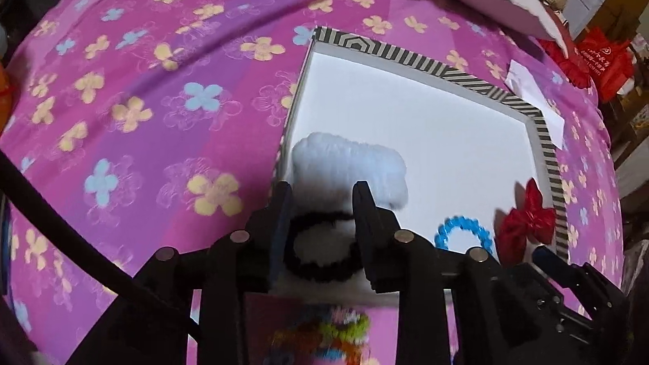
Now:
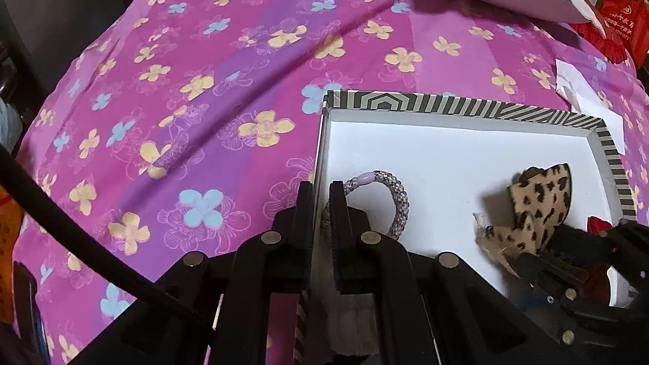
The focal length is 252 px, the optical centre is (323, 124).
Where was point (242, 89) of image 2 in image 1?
[250, 16]
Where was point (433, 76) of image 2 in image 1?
[399, 41]
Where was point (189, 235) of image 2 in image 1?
[187, 117]
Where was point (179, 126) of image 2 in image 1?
[193, 35]
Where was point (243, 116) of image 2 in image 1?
[245, 38]
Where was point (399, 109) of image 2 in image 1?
[366, 52]
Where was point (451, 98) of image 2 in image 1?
[407, 51]
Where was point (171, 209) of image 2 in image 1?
[175, 96]
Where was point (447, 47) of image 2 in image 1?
[416, 25]
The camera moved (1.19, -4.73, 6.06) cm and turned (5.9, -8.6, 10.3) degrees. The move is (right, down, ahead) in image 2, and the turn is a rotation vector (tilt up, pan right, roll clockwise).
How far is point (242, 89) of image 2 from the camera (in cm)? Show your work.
In image 1: (250, 16)
Lens distortion: too large to triangulate
Estimated depth ~ 20.8 cm
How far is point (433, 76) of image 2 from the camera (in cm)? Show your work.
In image 1: (399, 41)
Lens distortion: too large to triangulate
Estimated depth ~ 23.9 cm
